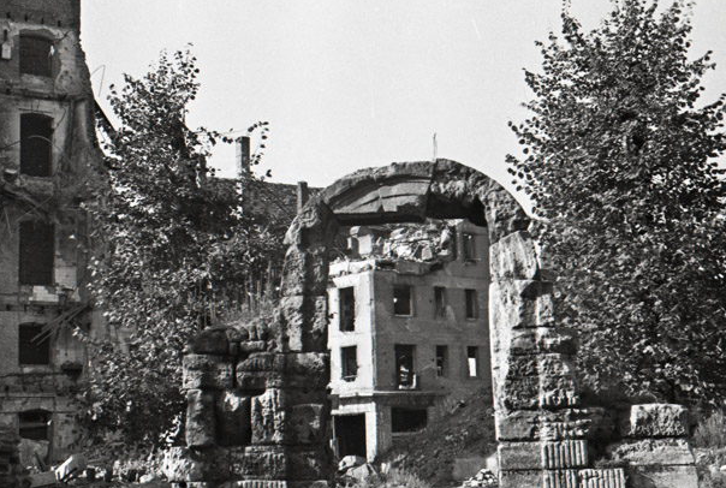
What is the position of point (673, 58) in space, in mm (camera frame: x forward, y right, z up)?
(19347, 5347, 3198)

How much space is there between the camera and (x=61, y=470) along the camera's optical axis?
28.6 m

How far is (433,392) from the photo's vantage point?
44.6 metres

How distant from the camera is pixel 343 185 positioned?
13800 mm

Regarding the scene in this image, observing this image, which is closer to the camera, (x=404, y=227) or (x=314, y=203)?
(x=314, y=203)

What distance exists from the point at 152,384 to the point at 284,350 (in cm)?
603

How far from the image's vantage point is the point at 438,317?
46.7 metres

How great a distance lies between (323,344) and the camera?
13.5m

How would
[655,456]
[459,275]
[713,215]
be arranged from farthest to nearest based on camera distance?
1. [459,275]
2. [713,215]
3. [655,456]

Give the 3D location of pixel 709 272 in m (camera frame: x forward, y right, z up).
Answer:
(18.23, 5.62, -0.46)

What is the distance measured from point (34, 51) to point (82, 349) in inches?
386

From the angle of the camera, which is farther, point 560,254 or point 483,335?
point 483,335

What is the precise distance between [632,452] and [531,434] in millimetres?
1129

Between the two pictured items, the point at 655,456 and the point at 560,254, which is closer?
the point at 655,456

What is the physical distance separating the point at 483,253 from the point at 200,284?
104ft

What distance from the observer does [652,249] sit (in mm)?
18185

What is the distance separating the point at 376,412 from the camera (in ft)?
141

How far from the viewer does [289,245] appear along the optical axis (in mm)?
13757

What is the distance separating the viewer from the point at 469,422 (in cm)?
3867

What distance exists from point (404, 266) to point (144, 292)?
87.9 ft

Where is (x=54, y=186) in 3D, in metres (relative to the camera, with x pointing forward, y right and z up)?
(34.77, -9.74, 1.80)

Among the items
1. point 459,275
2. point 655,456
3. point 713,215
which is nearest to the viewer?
point 655,456

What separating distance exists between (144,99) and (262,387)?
9.31 meters
